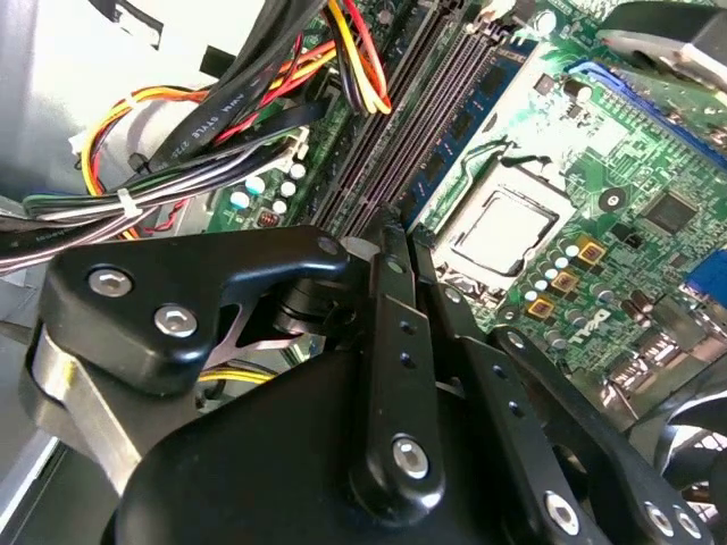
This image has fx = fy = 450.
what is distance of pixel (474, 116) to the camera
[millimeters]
I'd estimate 157 mm.

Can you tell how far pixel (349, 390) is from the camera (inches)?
3.1 in, roughly.

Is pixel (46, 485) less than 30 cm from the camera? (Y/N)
Y.

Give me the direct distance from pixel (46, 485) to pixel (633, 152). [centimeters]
About 29.6 cm, straight-line.

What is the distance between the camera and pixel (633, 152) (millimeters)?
Close to 190 mm.

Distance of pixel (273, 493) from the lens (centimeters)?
5.7 cm, roughly.

